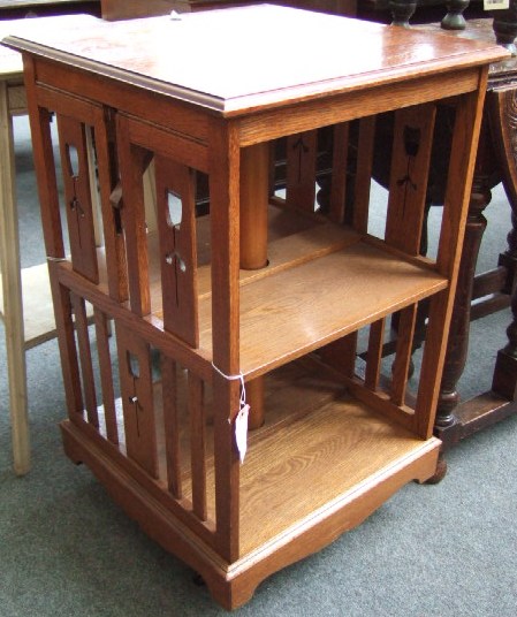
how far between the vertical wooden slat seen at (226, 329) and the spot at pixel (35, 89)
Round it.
0.6 meters

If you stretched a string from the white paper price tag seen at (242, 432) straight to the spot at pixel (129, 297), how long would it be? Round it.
0.3 meters

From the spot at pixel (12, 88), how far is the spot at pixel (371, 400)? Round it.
0.9 meters

